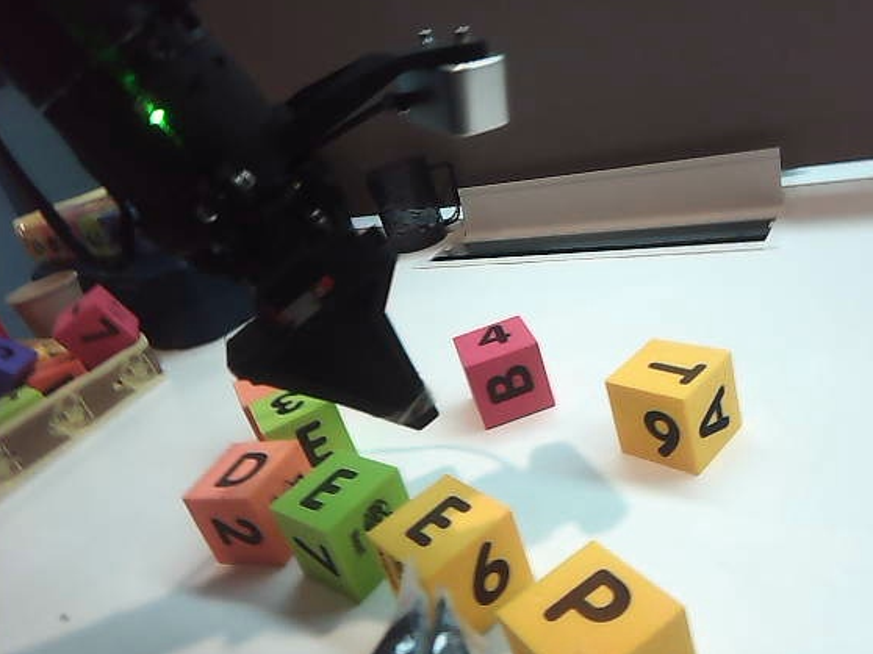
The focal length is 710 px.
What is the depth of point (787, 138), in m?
0.692
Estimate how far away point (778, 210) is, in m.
0.675
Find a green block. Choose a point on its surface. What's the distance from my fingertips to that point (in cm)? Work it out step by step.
Where the fingertips would meet: at (427, 611), depth ~ 9.6 cm
Green block: at (326, 515), depth ~ 35.6 cm
Ahead = object depth - fingertip depth = 35.6 - 9.6 = 26.0 cm
Right of the fingertips ~ -7.5 cm
Down from the fingertips ~ 5.4 cm
Distance = sqrt(ahead**2 + right**2 + down**2) = sqrt(26.0**2 + (-7.5)**2 + 5.4**2) = 27.6 cm
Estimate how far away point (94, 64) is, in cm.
20.1
